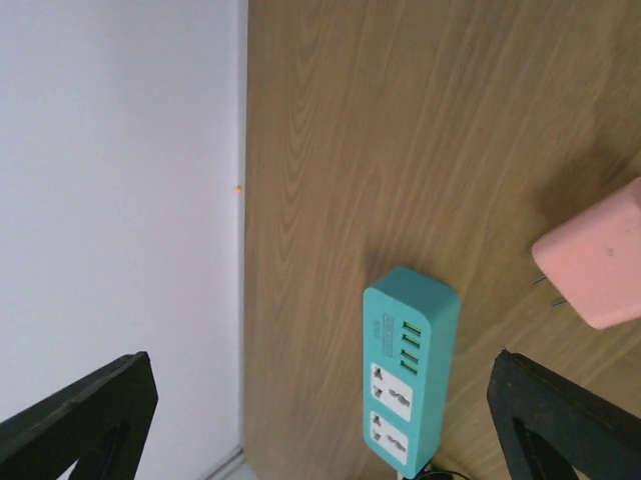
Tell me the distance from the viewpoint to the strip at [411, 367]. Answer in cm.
approximately 23.7 centimeters

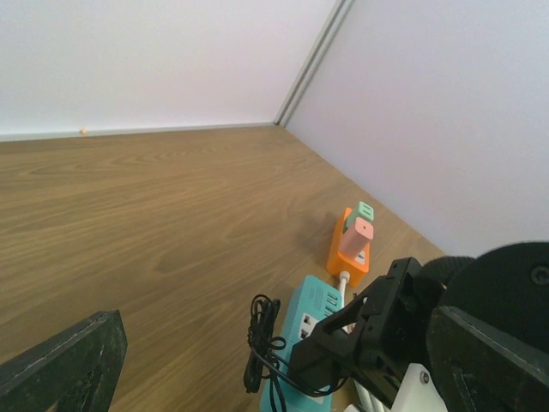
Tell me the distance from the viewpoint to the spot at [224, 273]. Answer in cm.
approximately 37.2 centimeters

